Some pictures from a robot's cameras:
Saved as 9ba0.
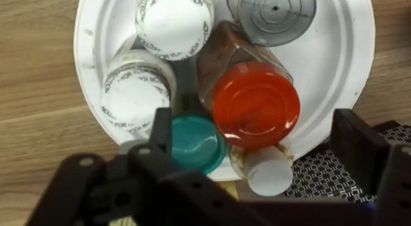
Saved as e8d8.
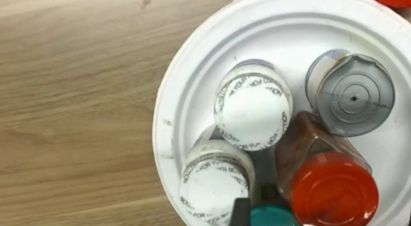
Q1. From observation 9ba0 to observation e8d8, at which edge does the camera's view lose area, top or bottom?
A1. bottom

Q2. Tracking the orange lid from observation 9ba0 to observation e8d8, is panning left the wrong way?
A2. yes

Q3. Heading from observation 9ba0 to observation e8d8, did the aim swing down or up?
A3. up

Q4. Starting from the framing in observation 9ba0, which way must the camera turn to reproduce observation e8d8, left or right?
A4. left

